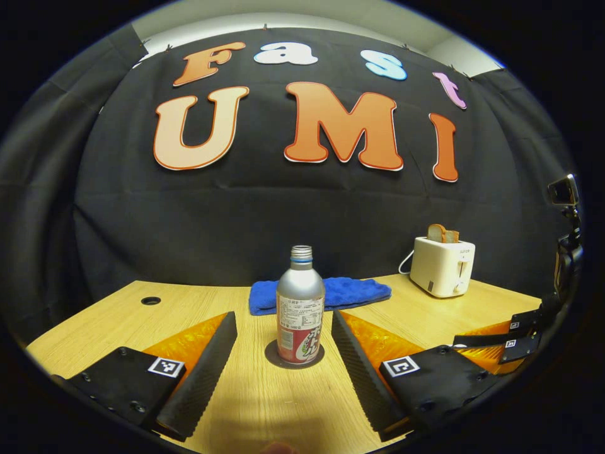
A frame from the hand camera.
How far from the camera would you say the spot at column 161, row 128 is? In inches, please. -> About 15.0 in
i need the depth for the spot at column 391, row 307
In inches, please. -> About 14.4 in
I'd like the distance from the camera to the spot at column 389, row 317. In inches, please. -> About 12.6 in
